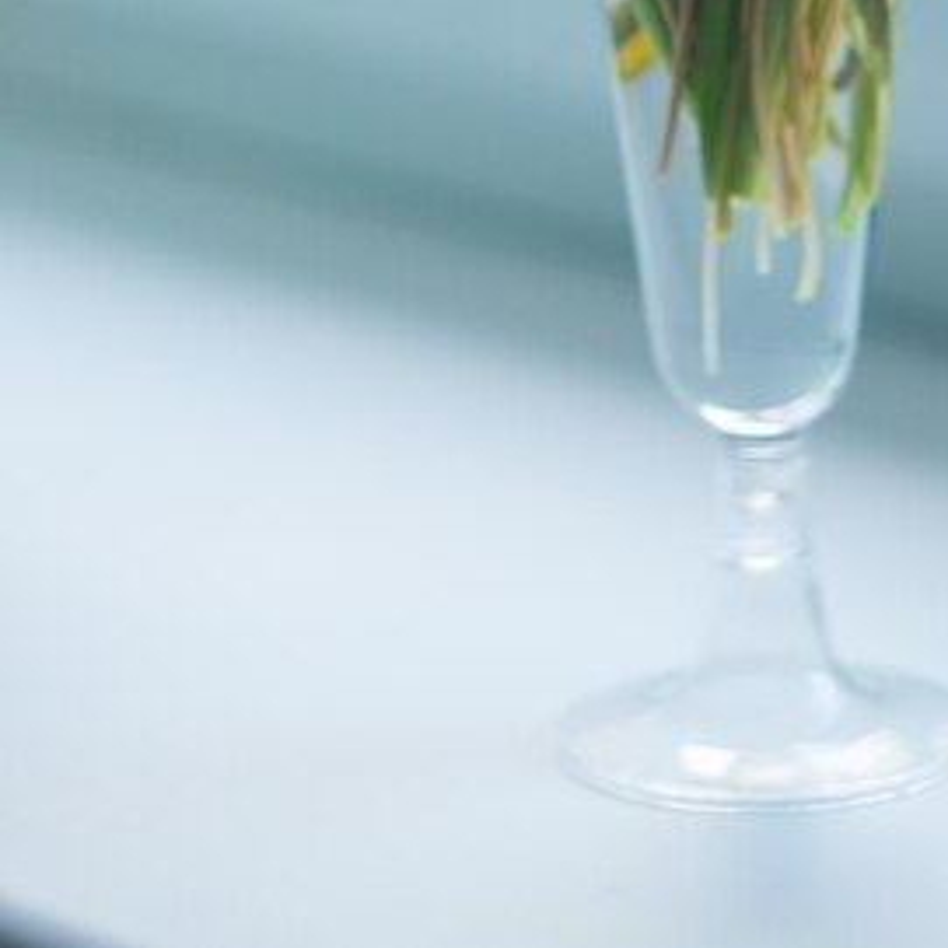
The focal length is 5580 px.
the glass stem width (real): 14 millimetres.
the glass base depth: 877 millimetres.
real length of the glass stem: 36 millimetres.
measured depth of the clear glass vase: 850 millimetres.
